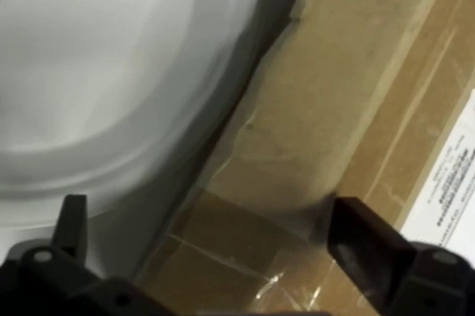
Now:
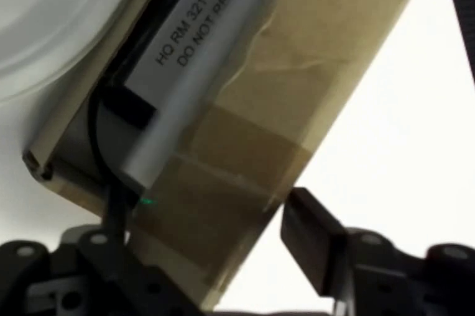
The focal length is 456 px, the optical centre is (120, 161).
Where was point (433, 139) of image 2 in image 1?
out of view
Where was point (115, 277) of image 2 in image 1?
on the gripper
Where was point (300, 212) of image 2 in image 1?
on the gripper
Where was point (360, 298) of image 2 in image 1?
on the gripper
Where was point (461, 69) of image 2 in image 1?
out of view
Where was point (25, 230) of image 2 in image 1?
out of view
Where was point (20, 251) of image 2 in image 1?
on the gripper
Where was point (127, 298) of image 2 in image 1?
on the gripper
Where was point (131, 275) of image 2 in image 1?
on the gripper
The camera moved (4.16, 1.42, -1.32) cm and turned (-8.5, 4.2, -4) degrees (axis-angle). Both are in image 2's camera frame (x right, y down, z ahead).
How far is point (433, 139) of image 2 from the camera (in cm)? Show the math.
In image 1: out of view, so can't triangulate
Depth ≈ 37.3 cm
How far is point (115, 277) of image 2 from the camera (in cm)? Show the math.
In image 1: it moves with the camera, so can't triangulate
Depth ≈ 9.9 cm
